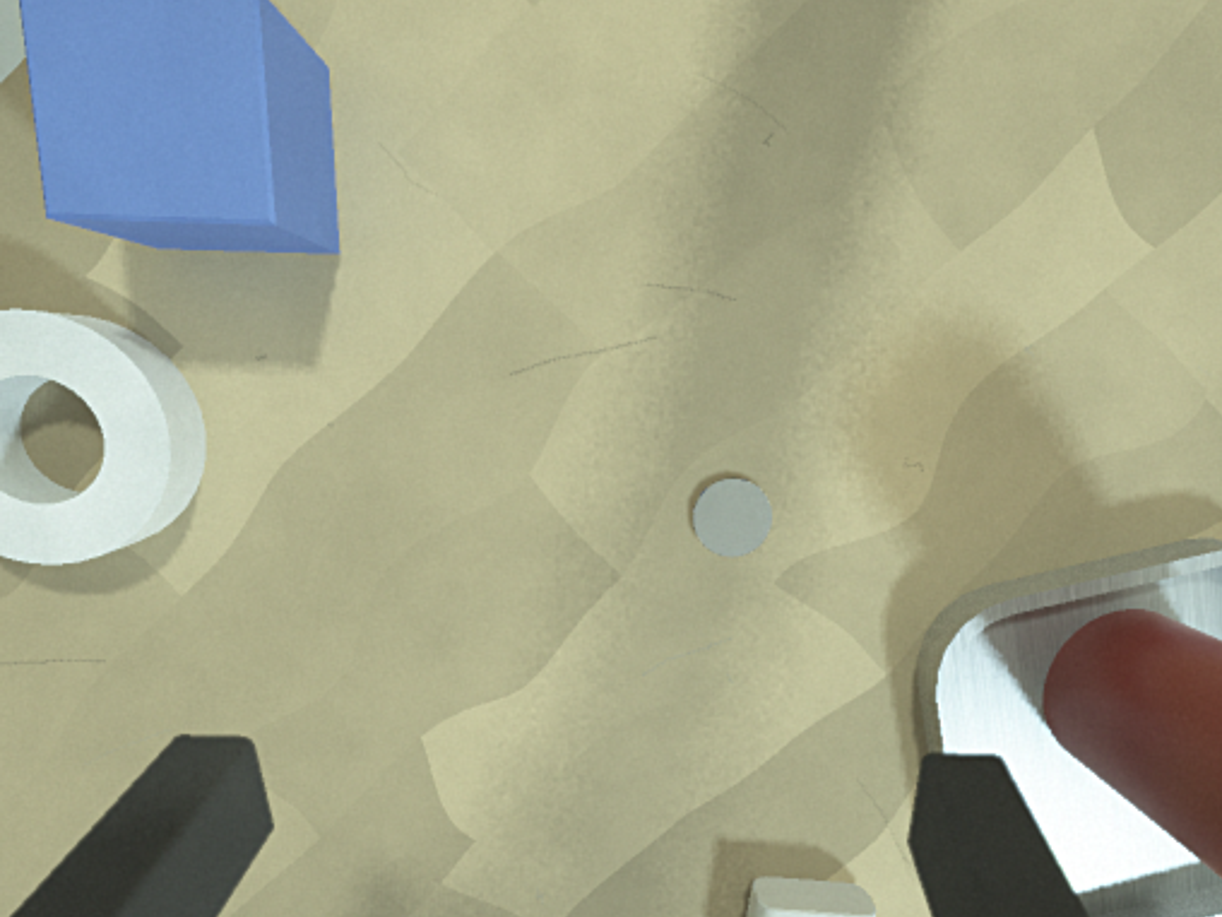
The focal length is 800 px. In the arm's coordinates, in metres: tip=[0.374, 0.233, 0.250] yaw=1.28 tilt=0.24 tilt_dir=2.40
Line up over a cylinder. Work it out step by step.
Cylinder: at (1215, 756)
Going straight down, the gripper lands at: (593, 523)
Error right in the picture: about 0.145 m
Error up in the picture: about -0.041 m
Picture right, in the arm's axes = (cos(yaw), sin(yaw)) = (cos(1.28), sin(1.28)) = (0.287, 0.958)
Picture up, in the arm's axes = (-sin(yaw), cos(yaw)) = (-0.958, 0.287)
Move = error right * picture right + error up * picture up = 0.145 * (0.287, 0.958) + (-0.041) * (-0.958, 0.287) = (0.081, 0.127) m
New position = tip + move = (0.374, 0.233) + (0.081, 0.127) = (0.455, 0.360) m
Length of the move = sqrt(0.081^2 + 0.127^2) = 0.151 m
Lined up already (within 0.02 m)? 0.151 >= 0.02, so no
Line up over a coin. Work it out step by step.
Coin: at (732, 516)
Going straight down, the gripper lands at: (593, 523)
Error right in the picture: about 0.041 m
Error up in the picture: about 0.003 m
Picture right, in the arm's axes = (cos(yaw), sin(yaw)) = (cos(1.28), sin(1.28)) = (0.287, 0.958)
Picture up, in the arm's axes = (-sin(yaw), cos(yaw)) = (-0.958, 0.287)
Move = error right * picture right + error up * picture up = 0.041 * (0.287, 0.958) + 0.003 * (-0.958, 0.287) = (0.009, 0.040) m
New position = tip + move = (0.374, 0.233) + (0.009, 0.040) = (0.383, 0.273) m
Length of the move = sqrt(0.009^2 + 0.040^2) = 0.041 m
Lined up already (within 0.02 m)? 0.041 >= 0.02, so no
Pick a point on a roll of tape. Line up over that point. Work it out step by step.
Roll of tape: at (133, 424)
Going straight down, the gripper lands at: (593, 523)
Error right in the picture: about -0.115 m
Error up in the picture: about 0.028 m
Picture right, in the arm's axes = (cos(yaw), sin(yaw)) = (cos(1.28), sin(1.28)) = (0.287, 0.958)
Picture up, in the arm's axes = (-sin(yaw), cos(yaw)) = (-0.958, 0.287)
Move = error right * picture right + error up * picture up = -0.115 * (0.287, 0.958) + 0.028 * (-0.958, 0.287) = (-0.060, -0.102) m
New position = tip + move = (0.374, 0.233) + (-0.060, -0.102) = (0.314, 0.131) m
Length of the move = sqrt((-0.060)^2 + (-0.102)^2) = 0.118 m
Lined up already (within 0.02 m)? 0.118 >= 0.02, so no
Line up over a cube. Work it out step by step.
Cube: at (179, 116)
Going straight down, the gripper lands at: (593, 523)
Error right in the picture: about -0.085 m
Error up in the picture: about 0.093 m
Picture right, in the arm's axes = (cos(yaw), sin(yaw)) = (cos(1.28), sin(1.28)) = (0.287, 0.958)
Picture up, in the arm's axes = (-sin(yaw), cos(yaw)) = (-0.958, 0.287)
Move = error right * picture right + error up * picture up = -0.085 * (0.287, 0.958) + 0.093 * (-0.958, 0.287) = (-0.113, -0.055) m
New position = tip + move = (0.374, 0.233) + (-0.113, -0.055) = (0.261, 0.178) m
Length of the move = sqrt((-0.113)^2 + (-0.055)^2) = 0.126 m
Lined up already (within 0.02 m)? 0.126 >= 0.02, so no
